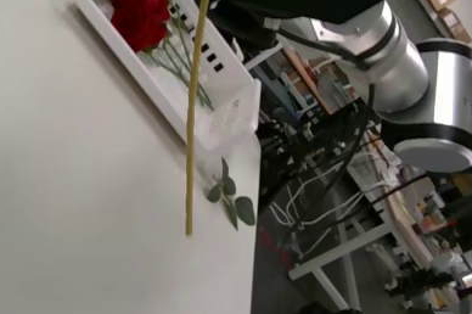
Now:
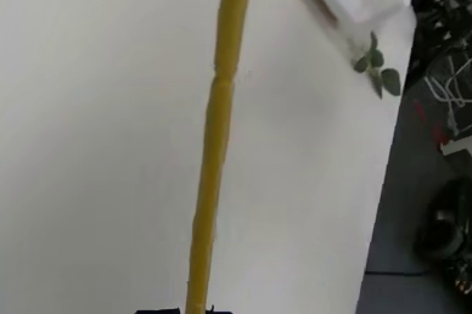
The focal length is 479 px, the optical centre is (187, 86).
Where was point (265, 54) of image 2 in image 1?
[109, 186]
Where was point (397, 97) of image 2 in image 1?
[252, 228]
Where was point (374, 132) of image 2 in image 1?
[233, 270]
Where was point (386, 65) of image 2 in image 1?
[238, 193]
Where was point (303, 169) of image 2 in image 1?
out of view
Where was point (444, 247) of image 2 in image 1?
out of view
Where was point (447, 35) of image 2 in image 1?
[290, 160]
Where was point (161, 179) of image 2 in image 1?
out of view
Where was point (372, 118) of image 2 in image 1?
[231, 254]
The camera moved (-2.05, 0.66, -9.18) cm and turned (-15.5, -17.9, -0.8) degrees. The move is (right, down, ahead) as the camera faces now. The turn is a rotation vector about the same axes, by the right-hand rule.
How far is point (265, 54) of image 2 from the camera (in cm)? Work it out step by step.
Match in image 1: (109, 186)
Lens distortion: small
Without the rotation = (109, 186) rotated by (15.5, 17.9, 0.8) degrees = (260, 54)
Shift in x = 260 − 265 = -5 px, too small to triangulate
Depth by eye ≈ 66.6 cm
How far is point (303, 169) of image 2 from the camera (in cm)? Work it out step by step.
Match in image 1: out of view, so can't triangulate
Depth by eye ≈ 61.3 cm
